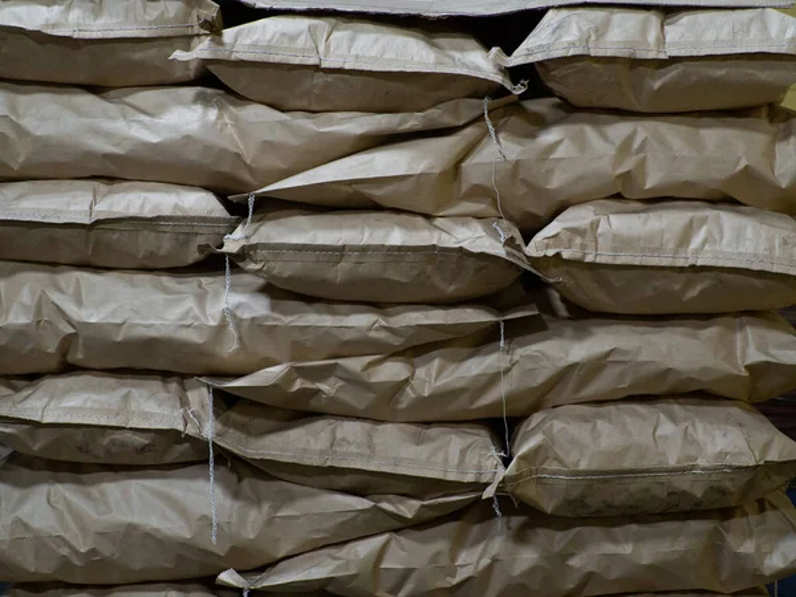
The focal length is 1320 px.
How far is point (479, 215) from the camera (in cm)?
179.5
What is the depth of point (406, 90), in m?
1.743
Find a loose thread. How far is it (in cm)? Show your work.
Position in the image: (211, 466)
Endpoints: (208, 386), (214, 544)
Span in pixels = √((214 - 208)² + (544 - 386)²) = 158 px
Actual span ≈ 21.7 cm
Depth = focal length × actual span / span in pixels = 1320 × 21.7 / 158 = 181.3 cm
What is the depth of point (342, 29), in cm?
174.5
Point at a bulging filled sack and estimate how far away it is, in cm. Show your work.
Position in the image: (349, 65)
Endpoints: (174, 55), (508, 78)
Span in pixels = √((508 - 174)² + (78 - 55)²) = 335 px
Actual span ≈ 44.3 cm
Depth = focal length × actual span / span in pixels = 1320 × 44.3 / 335 = 174.6 cm
